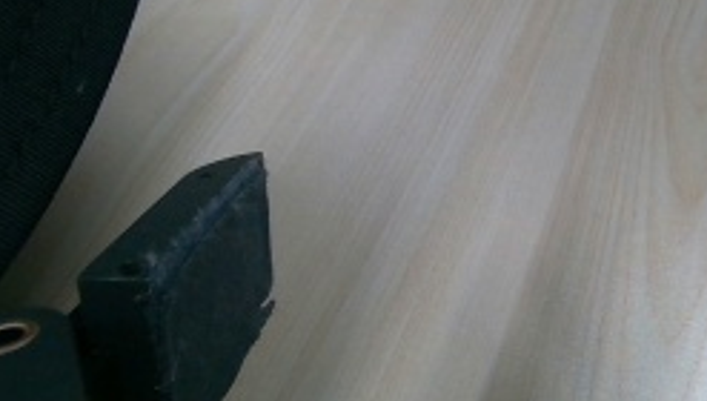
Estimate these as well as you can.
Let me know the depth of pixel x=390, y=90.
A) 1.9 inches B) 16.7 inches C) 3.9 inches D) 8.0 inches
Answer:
D
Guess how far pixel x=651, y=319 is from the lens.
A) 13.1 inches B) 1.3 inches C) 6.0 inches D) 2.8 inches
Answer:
C
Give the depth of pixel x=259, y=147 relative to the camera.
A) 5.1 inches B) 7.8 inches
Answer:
B
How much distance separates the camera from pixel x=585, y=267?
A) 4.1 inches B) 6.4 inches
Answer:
B
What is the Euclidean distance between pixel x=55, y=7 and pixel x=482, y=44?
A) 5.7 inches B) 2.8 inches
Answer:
A
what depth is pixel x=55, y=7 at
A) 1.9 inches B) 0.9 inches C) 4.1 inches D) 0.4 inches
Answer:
C
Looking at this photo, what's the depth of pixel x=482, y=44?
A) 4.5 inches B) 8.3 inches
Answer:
B
